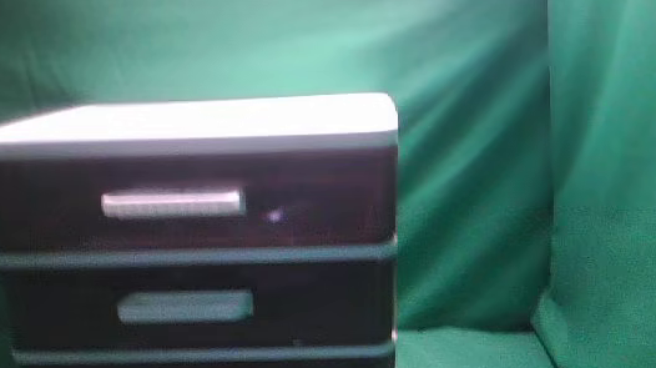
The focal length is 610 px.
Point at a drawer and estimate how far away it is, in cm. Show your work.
Location: (302, 306)
Opposite edges: (10, 312), (393, 302)
Size in pixels = sqrt((393 - 10)^2 + (312 - 302)^2) = 383 px
Actual size ≈ 31.2 cm
Distance from the camera = focal length * actual size / size in pixels = 610 * 31.2 / 383 = 49.7 cm
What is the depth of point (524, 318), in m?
0.754
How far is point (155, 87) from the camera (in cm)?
73.2
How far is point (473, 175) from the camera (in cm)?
70.9
